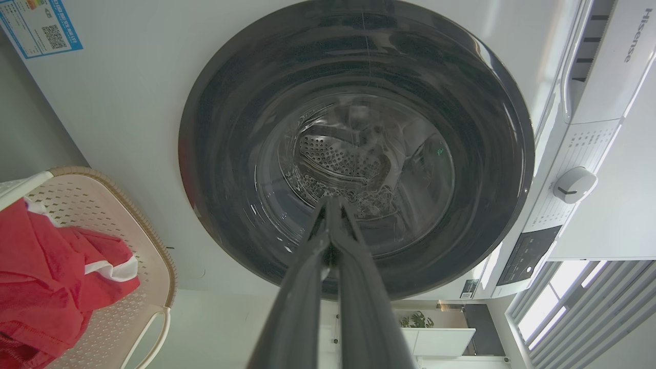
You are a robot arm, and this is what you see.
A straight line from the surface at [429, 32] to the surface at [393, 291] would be 0.411 m long.
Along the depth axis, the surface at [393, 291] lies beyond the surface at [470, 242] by 0.086 m.
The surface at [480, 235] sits 0.369 m from the camera.
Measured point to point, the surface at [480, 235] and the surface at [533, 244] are 0.175 m apart.
